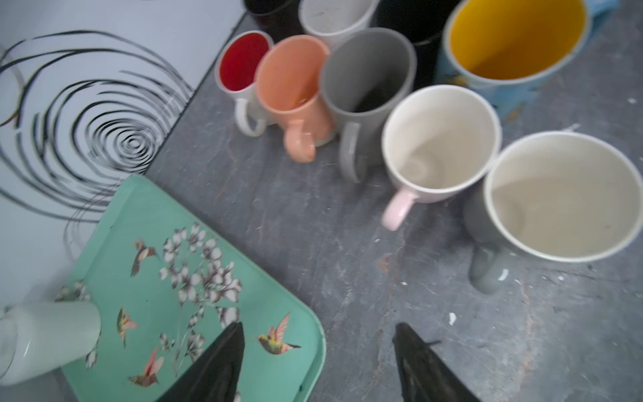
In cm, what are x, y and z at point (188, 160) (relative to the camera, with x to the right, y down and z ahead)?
(-22.9, -7.1, 39.2)

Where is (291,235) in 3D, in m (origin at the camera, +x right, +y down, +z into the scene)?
(-0.038, 0.039, 0.306)

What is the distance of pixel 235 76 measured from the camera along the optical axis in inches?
12.29

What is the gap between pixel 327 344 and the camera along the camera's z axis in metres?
0.264

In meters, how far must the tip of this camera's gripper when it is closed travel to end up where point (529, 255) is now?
0.150

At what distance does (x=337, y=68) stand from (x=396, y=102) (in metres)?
0.071

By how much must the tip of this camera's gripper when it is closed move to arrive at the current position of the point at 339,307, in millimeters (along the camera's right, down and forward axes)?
(25, 63, 174)

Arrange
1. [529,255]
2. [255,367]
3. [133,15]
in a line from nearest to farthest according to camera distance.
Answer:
[529,255] → [255,367] → [133,15]

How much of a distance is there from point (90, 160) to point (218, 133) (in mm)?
228

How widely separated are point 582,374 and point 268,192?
1.205 ft

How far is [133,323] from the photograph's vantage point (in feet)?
1.149

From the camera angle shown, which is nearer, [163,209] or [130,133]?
[163,209]

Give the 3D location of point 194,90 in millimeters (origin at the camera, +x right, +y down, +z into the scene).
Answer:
(-253, -216, 455)

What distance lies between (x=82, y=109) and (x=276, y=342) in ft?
1.454

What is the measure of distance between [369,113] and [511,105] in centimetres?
10.9

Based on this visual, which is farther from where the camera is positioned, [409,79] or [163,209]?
[163,209]

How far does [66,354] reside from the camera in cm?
33.4

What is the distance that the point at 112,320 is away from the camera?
14.38 inches

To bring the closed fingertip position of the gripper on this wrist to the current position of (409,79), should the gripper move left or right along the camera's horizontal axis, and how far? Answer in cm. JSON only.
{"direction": "right", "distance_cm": 7.2}

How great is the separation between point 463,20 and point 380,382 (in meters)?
0.327

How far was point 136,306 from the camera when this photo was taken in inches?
14.02

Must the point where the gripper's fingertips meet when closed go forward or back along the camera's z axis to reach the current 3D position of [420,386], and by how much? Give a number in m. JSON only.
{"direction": "back", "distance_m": 0.023}

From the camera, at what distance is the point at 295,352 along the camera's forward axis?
10.61 inches

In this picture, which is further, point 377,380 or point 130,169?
point 130,169

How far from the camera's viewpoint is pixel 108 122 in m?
0.383

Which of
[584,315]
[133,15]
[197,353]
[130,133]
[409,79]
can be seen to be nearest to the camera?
[409,79]

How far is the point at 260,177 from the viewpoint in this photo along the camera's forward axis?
0.340 metres
